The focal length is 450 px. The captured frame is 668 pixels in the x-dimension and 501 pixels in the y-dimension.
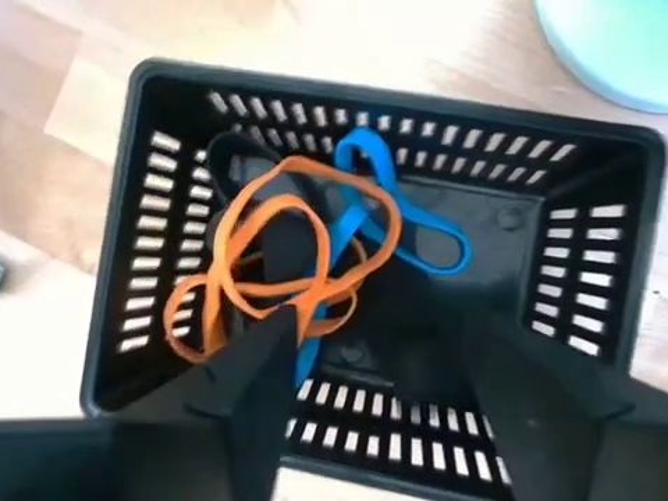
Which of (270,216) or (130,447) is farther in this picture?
(270,216)

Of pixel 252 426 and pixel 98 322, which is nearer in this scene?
pixel 252 426

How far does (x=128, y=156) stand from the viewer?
0.458 ft

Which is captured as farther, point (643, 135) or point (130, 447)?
point (643, 135)

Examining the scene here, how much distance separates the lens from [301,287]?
15.1 cm

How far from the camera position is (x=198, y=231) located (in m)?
0.177

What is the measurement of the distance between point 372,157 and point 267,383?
0.303ft

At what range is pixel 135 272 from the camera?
0.490ft

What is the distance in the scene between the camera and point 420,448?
0.516 feet

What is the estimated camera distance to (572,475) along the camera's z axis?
6.6 centimetres

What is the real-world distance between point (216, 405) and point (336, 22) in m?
0.169

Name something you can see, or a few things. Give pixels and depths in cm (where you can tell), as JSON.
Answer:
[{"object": "blue band", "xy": [380, 209]}, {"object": "black basket", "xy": [139, 209], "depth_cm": 14.7}]

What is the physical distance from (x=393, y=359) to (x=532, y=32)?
0.140 metres

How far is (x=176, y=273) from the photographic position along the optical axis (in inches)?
6.62

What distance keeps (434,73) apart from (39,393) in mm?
219

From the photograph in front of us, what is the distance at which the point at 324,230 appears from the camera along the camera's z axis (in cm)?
14.7

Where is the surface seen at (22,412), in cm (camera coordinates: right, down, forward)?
(-13.9, 7.2, 20.4)

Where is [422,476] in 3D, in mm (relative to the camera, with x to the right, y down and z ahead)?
(26, 67, 132)
